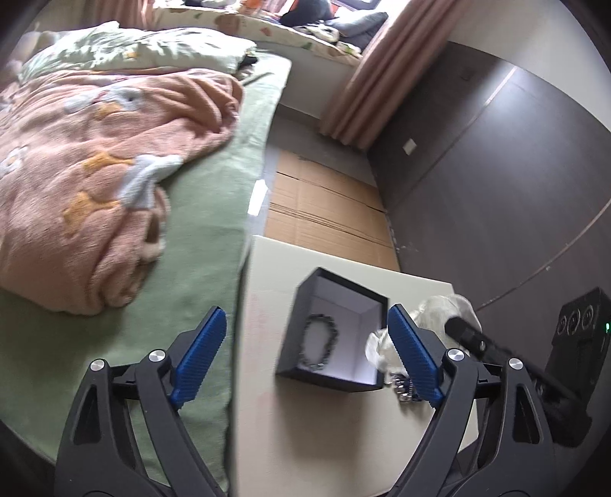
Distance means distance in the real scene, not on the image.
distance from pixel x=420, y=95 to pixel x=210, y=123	58.8 inches
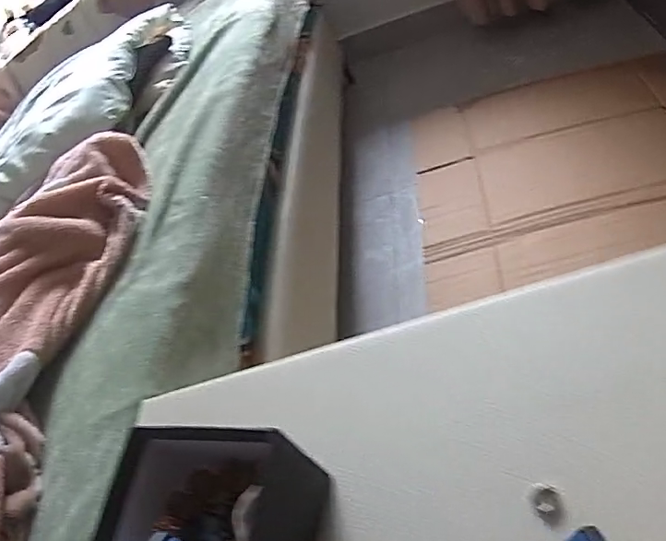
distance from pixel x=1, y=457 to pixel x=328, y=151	33.9 inches
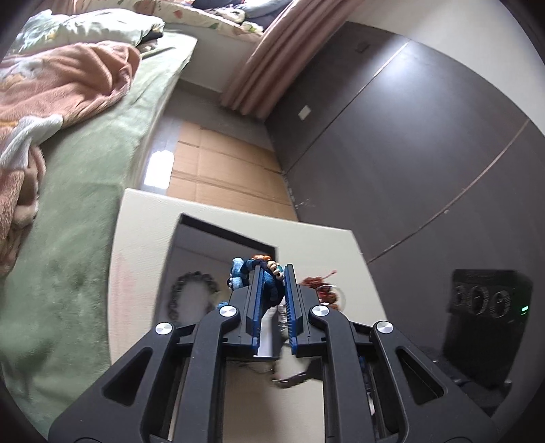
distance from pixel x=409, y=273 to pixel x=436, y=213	9.3 inches
